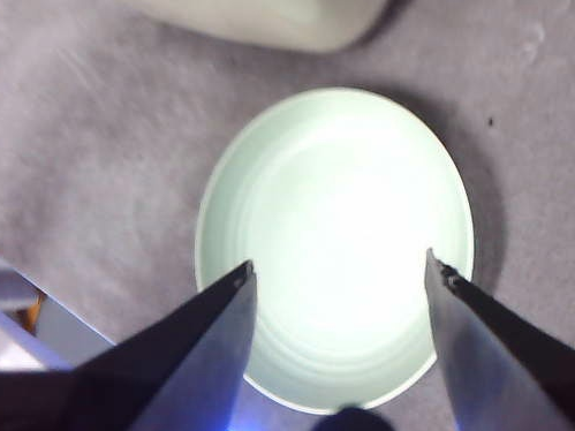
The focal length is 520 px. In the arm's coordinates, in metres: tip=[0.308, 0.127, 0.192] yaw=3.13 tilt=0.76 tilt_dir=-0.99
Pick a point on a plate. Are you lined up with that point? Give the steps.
Plate: pixel (337, 163)
Where the gripper would land if it went straight down: (497, 288)
Offset right in the image ≈ -0.098 m
Offset up in the image ≈ 0.082 m
Image right, in the arm's axes = (cos(yaw), sin(yaw)) = (cos(3.13), sin(3.13)) = (-1.000, 0.012)
Image up, in the arm's axes = (-sin(yaw), cos(yaw)) = (-0.012, -1.000)
Move = offset right × image right + offset up × image up = -0.098 × (-1.000, 0.012) + 0.082 × (-0.012, -1.000) = (0.097, -0.083) m
New position = tip + move = (0.308, 0.127) + (0.097, -0.083) = (0.405, 0.044) m
Length of the move = √(0.097² + (-0.083)²) = 0.128 m
Lined up (within 0.02 m)? 0.128 ≥ 0.02, so no
